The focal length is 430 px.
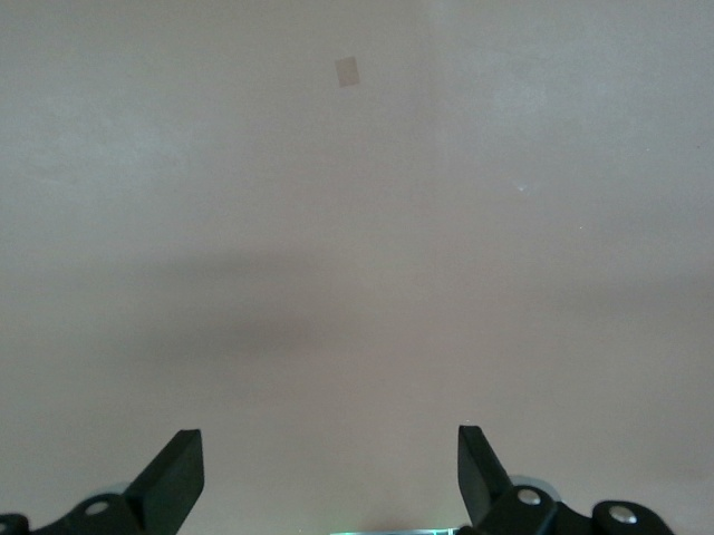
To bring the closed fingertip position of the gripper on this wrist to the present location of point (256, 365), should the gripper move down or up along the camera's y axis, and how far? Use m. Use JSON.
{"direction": "down", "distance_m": 0.062}

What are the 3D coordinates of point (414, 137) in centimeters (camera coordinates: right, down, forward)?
(6.2, -15.4, 49.2)

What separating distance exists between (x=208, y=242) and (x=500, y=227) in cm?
35.6

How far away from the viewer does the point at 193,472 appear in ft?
0.47

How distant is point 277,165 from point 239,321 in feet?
0.68

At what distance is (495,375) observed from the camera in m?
0.57

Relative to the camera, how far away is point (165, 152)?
0.51 m

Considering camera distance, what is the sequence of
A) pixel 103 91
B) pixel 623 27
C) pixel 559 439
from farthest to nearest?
pixel 559 439 > pixel 103 91 > pixel 623 27

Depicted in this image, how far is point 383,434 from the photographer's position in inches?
23.53

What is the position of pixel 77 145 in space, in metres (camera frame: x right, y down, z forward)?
(-0.334, -0.150, 0.506)

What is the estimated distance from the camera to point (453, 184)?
50.5 cm

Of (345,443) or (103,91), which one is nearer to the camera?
(103,91)

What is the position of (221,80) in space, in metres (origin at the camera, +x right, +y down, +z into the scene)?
(-0.156, -0.215, 0.482)

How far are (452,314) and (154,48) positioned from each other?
46.4 centimetres

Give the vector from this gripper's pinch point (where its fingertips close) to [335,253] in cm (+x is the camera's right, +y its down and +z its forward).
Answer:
(-2.1, -8.5, 36.8)

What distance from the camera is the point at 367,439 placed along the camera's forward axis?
60.1 centimetres

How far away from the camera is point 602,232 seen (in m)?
0.51

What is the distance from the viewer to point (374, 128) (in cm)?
49.2

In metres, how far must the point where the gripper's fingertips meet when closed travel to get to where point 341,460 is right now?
0.49

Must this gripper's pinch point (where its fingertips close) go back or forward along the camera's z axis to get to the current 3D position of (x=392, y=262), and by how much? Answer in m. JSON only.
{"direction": "forward", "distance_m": 0.369}

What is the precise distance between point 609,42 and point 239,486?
735mm

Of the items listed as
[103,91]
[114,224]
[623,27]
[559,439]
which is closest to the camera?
[623,27]

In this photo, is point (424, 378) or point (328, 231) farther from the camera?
point (424, 378)

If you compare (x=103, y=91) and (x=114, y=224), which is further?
(x=114, y=224)

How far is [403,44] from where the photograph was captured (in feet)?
1.53

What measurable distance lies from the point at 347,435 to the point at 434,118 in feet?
1.41

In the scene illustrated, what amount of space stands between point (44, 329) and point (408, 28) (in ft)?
1.94
